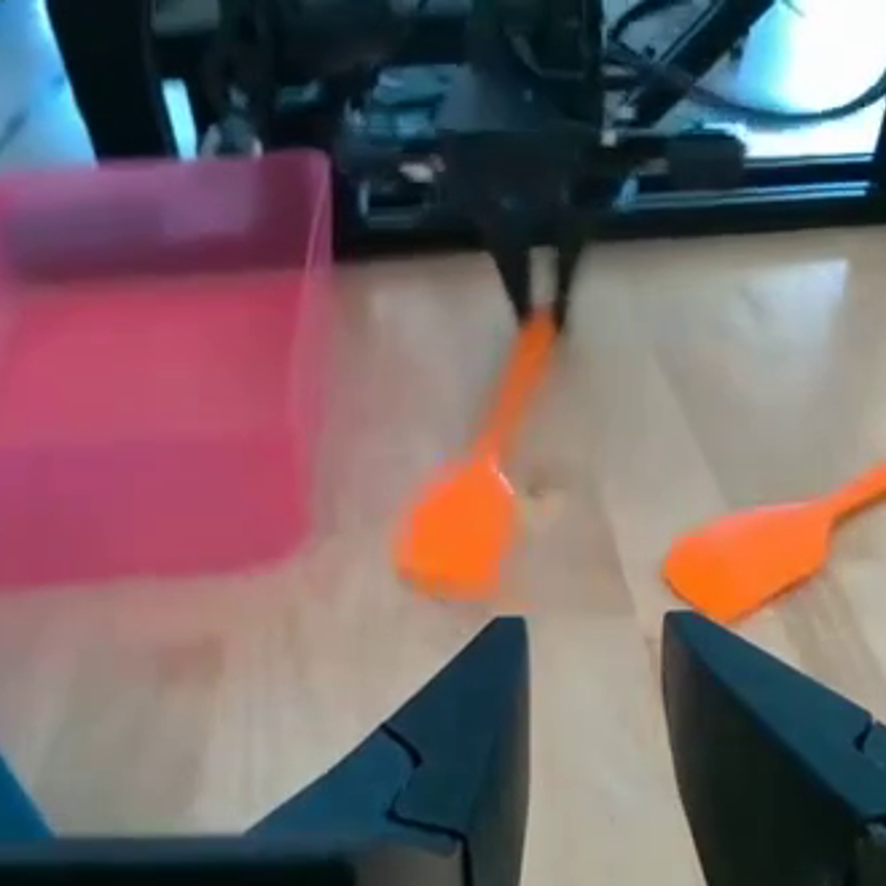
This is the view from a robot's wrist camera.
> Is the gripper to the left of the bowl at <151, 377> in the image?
no
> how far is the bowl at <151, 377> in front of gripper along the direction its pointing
314 mm
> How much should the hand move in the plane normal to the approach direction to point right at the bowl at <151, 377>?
182 mm to the left, 35 mm down
